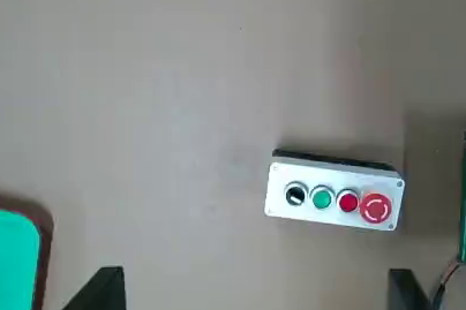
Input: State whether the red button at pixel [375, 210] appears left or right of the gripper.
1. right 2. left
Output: 1
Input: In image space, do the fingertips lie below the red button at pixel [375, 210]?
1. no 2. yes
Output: 2
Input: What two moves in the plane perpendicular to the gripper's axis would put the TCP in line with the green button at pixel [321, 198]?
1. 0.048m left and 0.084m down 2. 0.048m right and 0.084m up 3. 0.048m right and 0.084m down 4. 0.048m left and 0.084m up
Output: 3
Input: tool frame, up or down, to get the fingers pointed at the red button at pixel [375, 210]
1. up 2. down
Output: 2
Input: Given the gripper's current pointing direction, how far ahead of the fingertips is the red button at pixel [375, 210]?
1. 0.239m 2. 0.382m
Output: 2
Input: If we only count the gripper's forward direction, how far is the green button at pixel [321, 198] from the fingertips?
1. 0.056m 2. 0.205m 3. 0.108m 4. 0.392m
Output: 4
